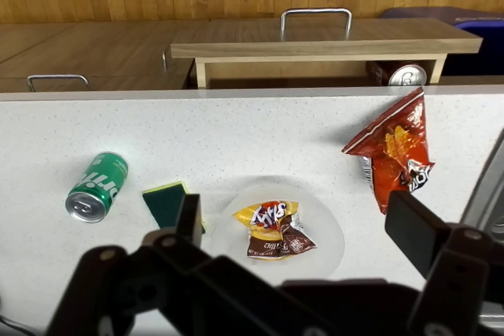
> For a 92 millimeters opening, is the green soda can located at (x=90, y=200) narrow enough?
yes
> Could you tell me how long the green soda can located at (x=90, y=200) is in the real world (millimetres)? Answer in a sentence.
The real-world length of the green soda can located at (x=90, y=200) comes to approximately 109 millimeters.
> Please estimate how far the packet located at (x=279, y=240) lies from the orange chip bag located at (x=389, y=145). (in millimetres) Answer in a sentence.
Measured point to point, the packet located at (x=279, y=240) and the orange chip bag located at (x=389, y=145) are 228 millimeters apart.
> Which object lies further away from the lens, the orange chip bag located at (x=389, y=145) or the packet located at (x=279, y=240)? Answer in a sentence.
Given the orange chip bag located at (x=389, y=145) and the packet located at (x=279, y=240), the farther one from the lens is the packet.
